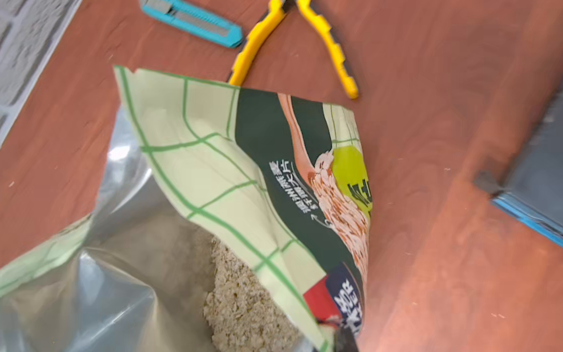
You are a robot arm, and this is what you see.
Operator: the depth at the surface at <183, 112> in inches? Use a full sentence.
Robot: Relative to the camera, the surface at <183, 112> sits at a depth of 4.7 in.
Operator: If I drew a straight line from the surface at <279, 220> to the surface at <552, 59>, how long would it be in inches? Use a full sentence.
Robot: The direct distance between the surface at <279, 220> and the surface at <552, 59> works out to 11.9 in.
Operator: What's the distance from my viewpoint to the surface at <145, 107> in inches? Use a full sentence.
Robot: The camera is separated from the surface at <145, 107> by 4.4 in.
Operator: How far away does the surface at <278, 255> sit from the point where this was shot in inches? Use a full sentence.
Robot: Judging by eye, the surface at <278, 255> is 3.8 in from the camera.
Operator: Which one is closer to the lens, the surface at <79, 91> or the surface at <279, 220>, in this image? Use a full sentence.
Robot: Of the surface at <79, 91> and the surface at <279, 220>, nearest the camera position is the surface at <279, 220>.
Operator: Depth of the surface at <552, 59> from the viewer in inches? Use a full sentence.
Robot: The surface at <552, 59> appears at a camera distance of 10.3 in.
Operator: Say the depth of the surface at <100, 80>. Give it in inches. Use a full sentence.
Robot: The surface at <100, 80> lies at roughly 18.4 in from the camera.
